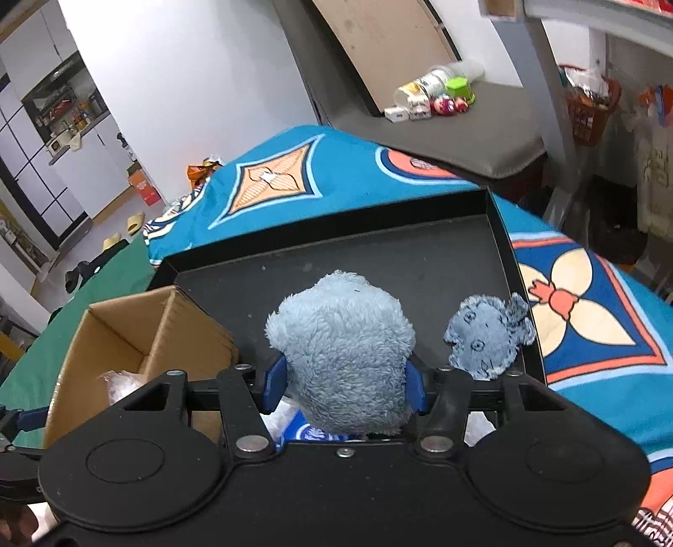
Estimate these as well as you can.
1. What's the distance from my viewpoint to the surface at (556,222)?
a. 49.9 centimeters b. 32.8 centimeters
a
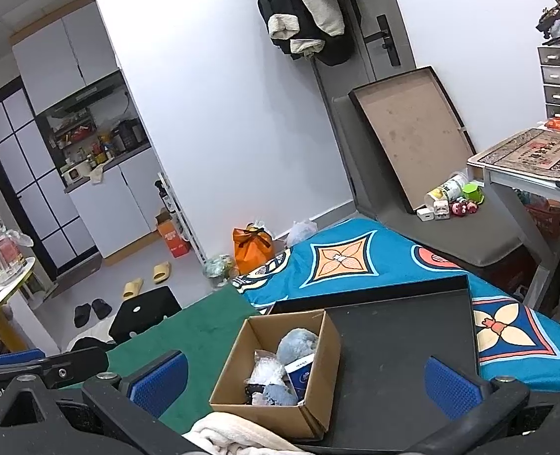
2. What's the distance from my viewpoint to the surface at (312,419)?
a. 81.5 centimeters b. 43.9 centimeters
b
